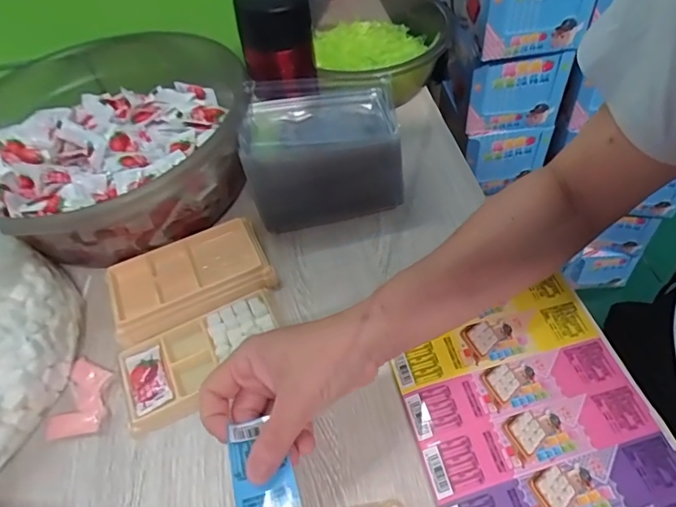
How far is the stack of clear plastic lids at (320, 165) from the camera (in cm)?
47.0
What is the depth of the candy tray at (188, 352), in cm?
39.6
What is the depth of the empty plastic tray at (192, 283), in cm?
43.6
